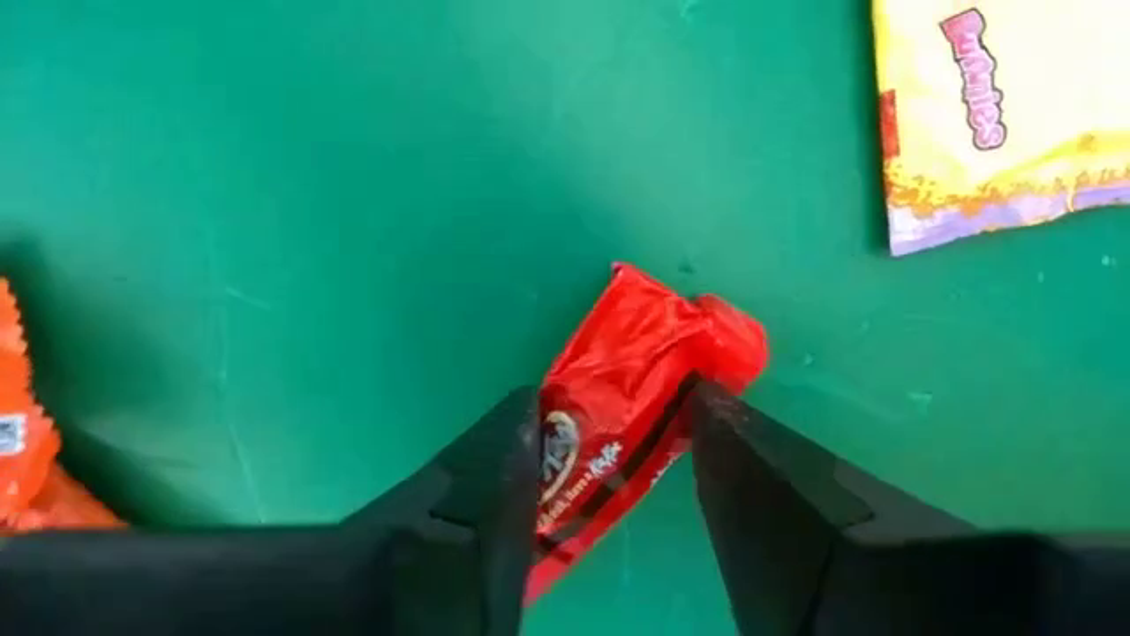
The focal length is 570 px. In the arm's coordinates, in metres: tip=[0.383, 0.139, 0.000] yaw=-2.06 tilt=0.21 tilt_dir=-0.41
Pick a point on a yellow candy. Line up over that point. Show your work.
Yellow candy: pixel (1007, 106)
Where the gripper would land: (617, 412)
Gap right in the picture ~ 0.066 m
Gap up in the picture ~ 0.057 m
Picture right, in the arm's axes = (cos(yaw), sin(yaw)) = (cos(-2.06), sin(-2.06)) = (-0.470, -0.883)
Picture up, in the arm's axes = (-sin(yaw), cos(yaw)) = (0.883, -0.470)
Move = gap right * picture right + gap up * picture up = 0.066 * (-0.470, -0.883) + 0.057 * (0.883, -0.470) = (0.019, -0.085) m
Goal = tip + move = (0.383, 0.139) + (0.019, -0.085) = (0.402, 0.054) m
Distance to move = sqrt(0.019**2 + (-0.085)**2) = 0.087 m
Lined up already (within 0.02 m)? 0.087 >= 0.02, so no
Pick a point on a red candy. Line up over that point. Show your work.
Red candy: pixel (636, 382)
Where the gripper would land: (617, 412)
Gap right in the picture ~ 0.002 m
Gap up in the picture ~ 0.009 m
Picture right, in the arm's axes = (cos(yaw), sin(yaw)) = (cos(-2.06), sin(-2.06)) = (-0.470, -0.883)
Picture up, in the arm's axes = (-sin(yaw), cos(yaw)) = (0.883, -0.470)
Move = gap right * picture right + gap up * picture up = 0.002 * (-0.470, -0.883) + 0.009 * (0.883, -0.470) = (0.007, -0.006) m
Goal = tip + move = (0.383, 0.139) + (0.007, -0.006) = (0.390, 0.133) m
Distance to move = sqrt(0.007**2 + (-0.006)**2) = 0.009 m
Lined up already (within 0.02 m)? 0.009 < 0.02, so yes
